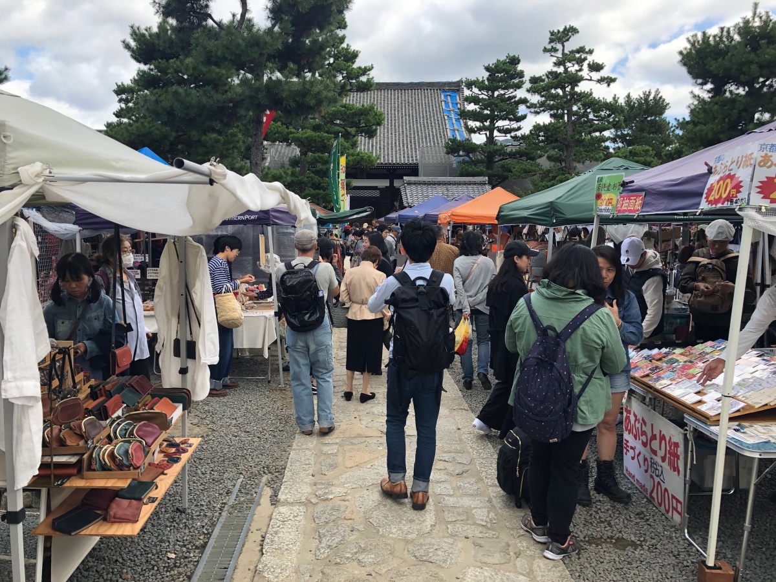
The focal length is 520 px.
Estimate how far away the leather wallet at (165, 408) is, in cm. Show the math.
Opposite edges: (159, 399), (175, 412)
Actual span ≈ 12.2 cm
Span in pixels = √((175 − 159)² + (412 − 399)²) = 21 px
Distance = focal length × actual span / span in pixels = 520 × 12.2 / 21 = 302.1 cm
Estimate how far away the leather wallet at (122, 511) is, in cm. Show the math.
Opposite edges: (107, 510), (141, 510)
Actual span ≈ 14.9 cm
Span in pixels = 141 − 107 = 34 px
Distance = focal length × actual span / span in pixels = 520 × 14.9 / 34 = 227.9 cm
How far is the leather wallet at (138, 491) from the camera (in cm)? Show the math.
Opposite edges: (116, 496), (156, 483)
Actual span ≈ 19.1 cm
Span in pixels = √((156 − 116)² + (496 − 483)²) = 42 px
Distance = focal length × actual span / span in pixels = 520 × 19.1 / 42 = 236.5 cm
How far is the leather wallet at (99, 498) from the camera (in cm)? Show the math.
Opposite edges: (81, 500), (113, 500)
Actual span ≈ 14.5 cm
Span in pixels = 113 − 81 = 32 px
Distance = focal length × actual span / span in pixels = 520 × 14.5 / 32 = 235.6 cm
